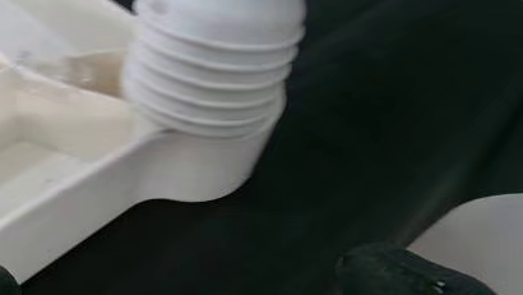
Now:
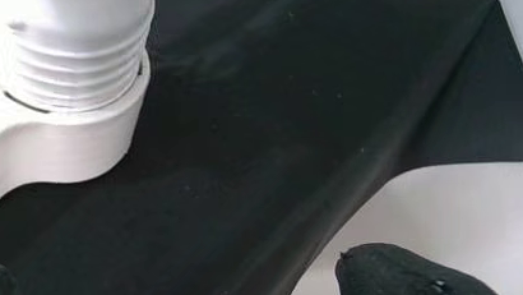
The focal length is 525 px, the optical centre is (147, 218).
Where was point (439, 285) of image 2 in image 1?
on the gripper
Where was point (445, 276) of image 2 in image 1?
on the gripper
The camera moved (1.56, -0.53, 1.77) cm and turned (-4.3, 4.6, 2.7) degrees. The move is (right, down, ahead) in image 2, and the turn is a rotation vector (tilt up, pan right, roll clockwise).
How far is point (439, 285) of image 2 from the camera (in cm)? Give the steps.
In image 1: it moves with the camera, so can't triangulate
Estimated depth ~ 7.6 cm
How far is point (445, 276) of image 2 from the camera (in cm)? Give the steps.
In image 1: it moves with the camera, so can't triangulate
Estimated depth ~ 7.8 cm
